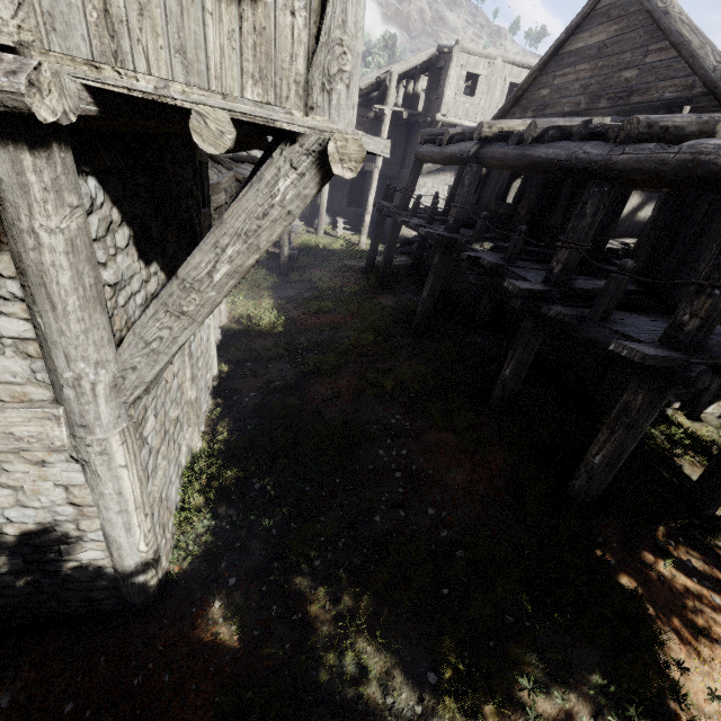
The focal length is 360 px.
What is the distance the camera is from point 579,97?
924cm

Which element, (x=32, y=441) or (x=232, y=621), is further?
(x=232, y=621)

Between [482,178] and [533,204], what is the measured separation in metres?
3.52

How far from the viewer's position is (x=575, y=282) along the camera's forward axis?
267 inches

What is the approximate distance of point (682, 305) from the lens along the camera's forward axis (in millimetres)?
4484

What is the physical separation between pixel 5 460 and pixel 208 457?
3741mm

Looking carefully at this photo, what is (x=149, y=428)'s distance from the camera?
4605 millimetres

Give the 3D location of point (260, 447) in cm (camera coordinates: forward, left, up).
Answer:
(714, 197, -173)

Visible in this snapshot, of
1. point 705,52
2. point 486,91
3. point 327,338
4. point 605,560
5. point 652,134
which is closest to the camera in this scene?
point 605,560

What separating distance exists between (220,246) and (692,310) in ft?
17.6

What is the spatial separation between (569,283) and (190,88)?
6.58m

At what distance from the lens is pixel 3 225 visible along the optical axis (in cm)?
266

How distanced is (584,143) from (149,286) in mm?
7434

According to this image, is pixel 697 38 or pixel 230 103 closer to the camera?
pixel 230 103

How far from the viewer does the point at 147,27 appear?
7.87 feet

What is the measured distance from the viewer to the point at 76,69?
2.37 meters

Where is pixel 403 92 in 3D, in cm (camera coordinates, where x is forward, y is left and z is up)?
(2319, -279, 1721)

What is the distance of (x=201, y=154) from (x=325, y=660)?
29.5 feet

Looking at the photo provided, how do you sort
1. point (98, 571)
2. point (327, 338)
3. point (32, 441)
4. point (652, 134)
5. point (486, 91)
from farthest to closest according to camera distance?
point (486, 91)
point (327, 338)
point (652, 134)
point (98, 571)
point (32, 441)

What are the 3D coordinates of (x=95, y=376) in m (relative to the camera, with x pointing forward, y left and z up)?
(3.33, 2.45, -0.15)

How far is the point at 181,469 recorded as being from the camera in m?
6.24

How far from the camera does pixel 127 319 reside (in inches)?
158

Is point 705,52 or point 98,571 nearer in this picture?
point 98,571
